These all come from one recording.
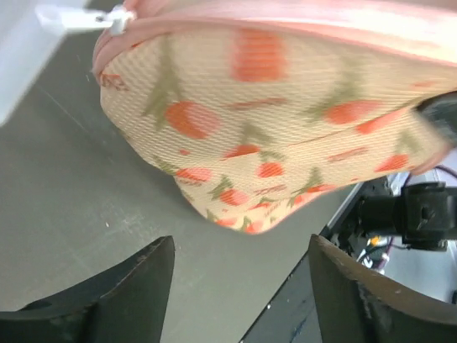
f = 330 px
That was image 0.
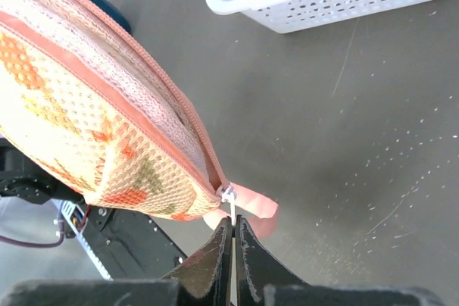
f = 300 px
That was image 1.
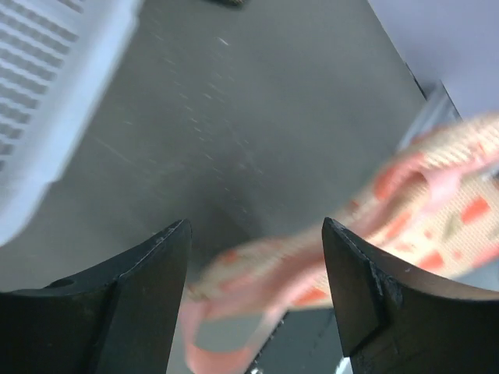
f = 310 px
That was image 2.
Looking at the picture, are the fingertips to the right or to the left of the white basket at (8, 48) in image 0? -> Right
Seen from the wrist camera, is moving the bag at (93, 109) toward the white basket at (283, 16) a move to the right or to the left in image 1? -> Right
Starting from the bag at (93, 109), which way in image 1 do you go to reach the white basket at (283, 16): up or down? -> Up
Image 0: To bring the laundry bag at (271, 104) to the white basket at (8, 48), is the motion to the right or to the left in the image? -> Left
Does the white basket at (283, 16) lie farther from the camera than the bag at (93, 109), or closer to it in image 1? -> Farther
